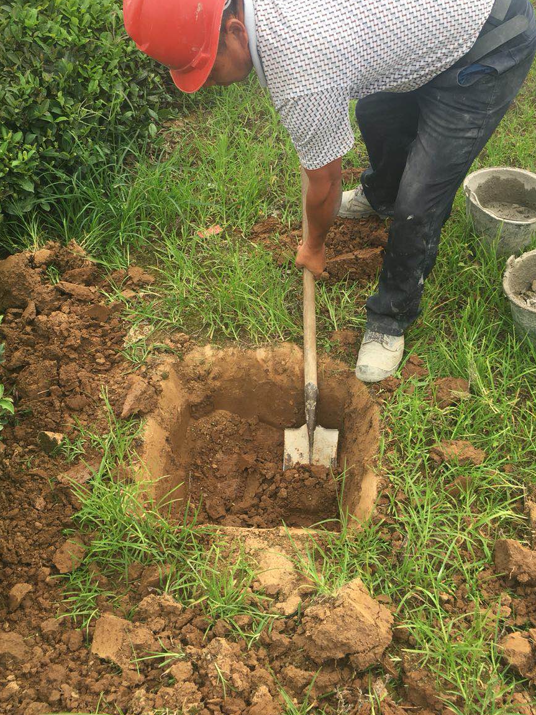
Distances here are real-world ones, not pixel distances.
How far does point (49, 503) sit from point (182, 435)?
0.72m

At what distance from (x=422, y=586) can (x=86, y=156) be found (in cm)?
272

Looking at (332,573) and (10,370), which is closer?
(332,573)

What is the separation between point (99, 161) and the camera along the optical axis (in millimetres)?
3615

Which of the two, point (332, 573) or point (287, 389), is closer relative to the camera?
point (332, 573)

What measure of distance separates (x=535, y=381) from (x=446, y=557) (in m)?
1.01

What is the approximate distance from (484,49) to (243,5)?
3.29 feet

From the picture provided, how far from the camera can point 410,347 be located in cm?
314

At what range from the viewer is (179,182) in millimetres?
3770

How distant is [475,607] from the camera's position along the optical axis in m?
2.31

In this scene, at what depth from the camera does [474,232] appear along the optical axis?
343cm

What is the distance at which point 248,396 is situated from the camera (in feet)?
10.7

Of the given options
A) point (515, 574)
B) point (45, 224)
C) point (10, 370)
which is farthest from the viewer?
point (45, 224)

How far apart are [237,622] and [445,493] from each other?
998 mm

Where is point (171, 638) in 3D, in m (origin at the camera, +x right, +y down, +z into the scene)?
(-0.35, 1.01, 2.27)

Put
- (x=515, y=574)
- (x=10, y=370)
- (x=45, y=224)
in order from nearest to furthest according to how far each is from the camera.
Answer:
(x=515, y=574) → (x=10, y=370) → (x=45, y=224)

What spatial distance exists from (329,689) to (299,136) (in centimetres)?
195

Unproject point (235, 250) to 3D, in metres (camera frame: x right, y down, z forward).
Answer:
(-0.18, -0.59, 3.56)

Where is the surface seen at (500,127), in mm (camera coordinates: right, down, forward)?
(1588, -1572, 4384)

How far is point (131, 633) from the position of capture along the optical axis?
2.24m

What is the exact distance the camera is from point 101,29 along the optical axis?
3.67m

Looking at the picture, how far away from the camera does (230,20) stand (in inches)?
85.4

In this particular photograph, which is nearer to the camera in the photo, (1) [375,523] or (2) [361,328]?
(1) [375,523]
